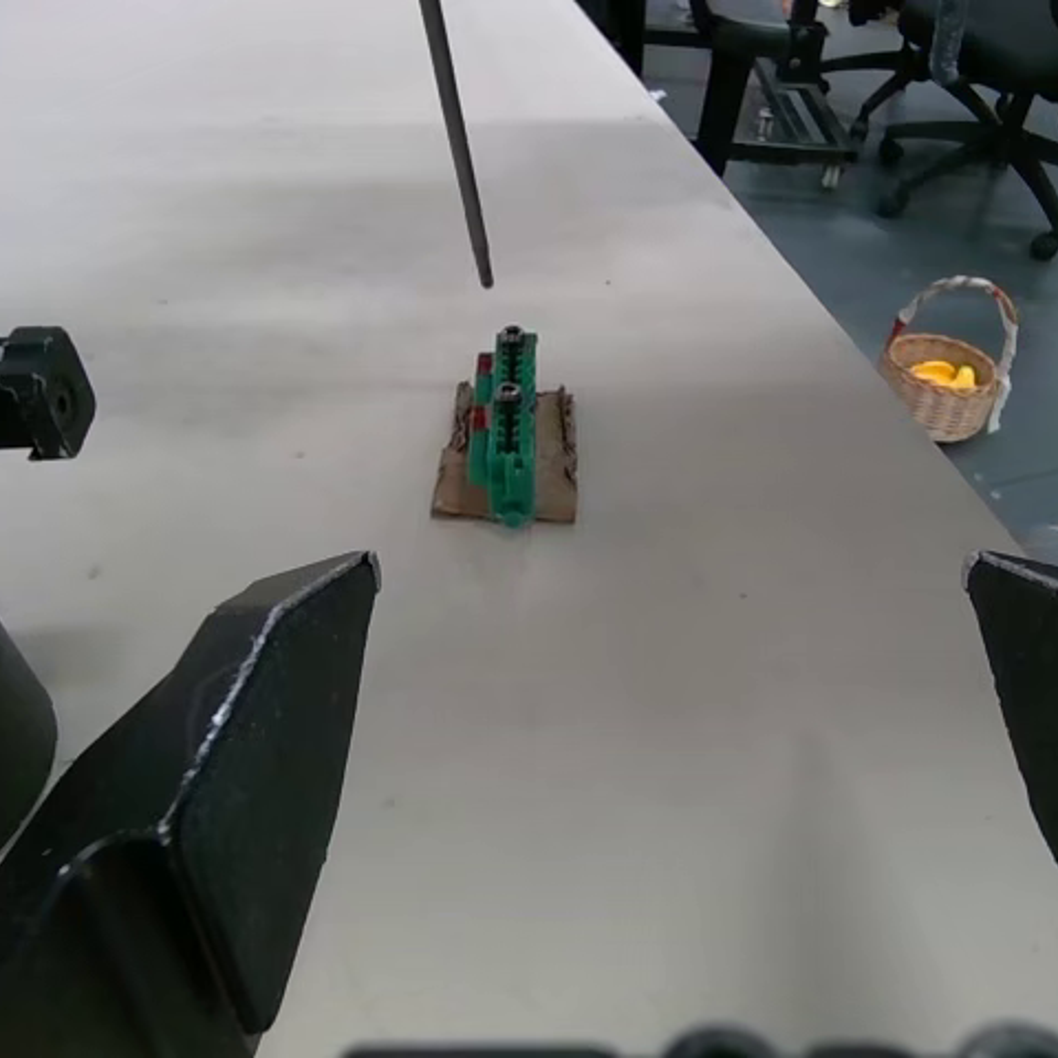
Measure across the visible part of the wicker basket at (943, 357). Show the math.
True span ≈ 18.3 cm
Edge pixels: (888, 347), (1009, 369)
Span in the image = √((1009 - 888)² + (369 - 347)²) = 123 px
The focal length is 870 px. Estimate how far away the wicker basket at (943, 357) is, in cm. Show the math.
Depth = focal length × true span / span in the image = 870 × 18.3 / 123 = 129.4 cm
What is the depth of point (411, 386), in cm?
19.2
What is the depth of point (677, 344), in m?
0.210
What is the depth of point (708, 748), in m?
0.129
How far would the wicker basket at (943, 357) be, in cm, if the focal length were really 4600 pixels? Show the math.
Depth = focal length × true span / span in the image = 4600 × 18.3 / 123 = 684.4 cm
